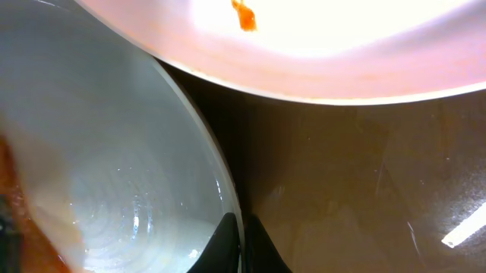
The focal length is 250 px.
gripper lateral delta to the orange-red sauce fleck at <243, 16>: 0.1 centimetres to the right
fingers to the orange-red sauce fleck at <243, 16> forward along the tool axis: 1.7 centimetres
the orange-red sauce fleck at <243, 16> height off gripper centerline, wrist view: 7.3 centimetres up
